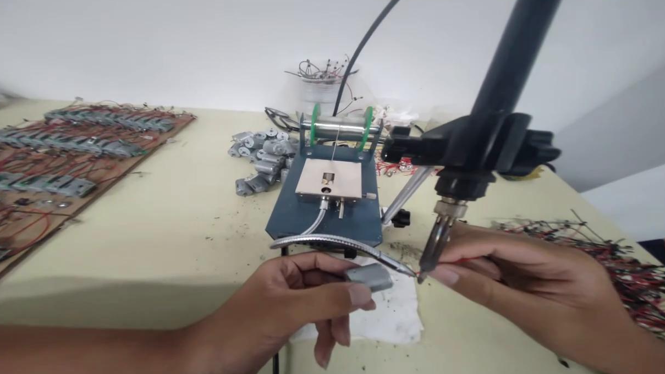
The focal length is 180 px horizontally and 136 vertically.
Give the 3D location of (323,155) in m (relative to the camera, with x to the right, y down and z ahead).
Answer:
(-0.013, -0.058, 0.247)

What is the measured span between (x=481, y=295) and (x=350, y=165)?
16.2cm

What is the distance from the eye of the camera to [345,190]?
177 mm

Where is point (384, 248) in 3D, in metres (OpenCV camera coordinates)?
(0.066, 0.104, 0.234)

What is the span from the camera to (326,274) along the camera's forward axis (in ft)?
0.535

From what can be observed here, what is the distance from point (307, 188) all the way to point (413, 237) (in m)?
0.173

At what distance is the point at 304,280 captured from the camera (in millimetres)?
161

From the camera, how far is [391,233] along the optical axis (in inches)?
9.75

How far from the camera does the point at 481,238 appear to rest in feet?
0.426

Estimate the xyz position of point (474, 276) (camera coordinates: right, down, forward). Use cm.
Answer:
(8.8, 7.5, 12.0)

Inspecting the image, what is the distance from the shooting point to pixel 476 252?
127mm

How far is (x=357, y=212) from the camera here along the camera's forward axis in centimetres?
18.9

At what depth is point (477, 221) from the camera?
0.275 metres

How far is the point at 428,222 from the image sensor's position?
0.881ft
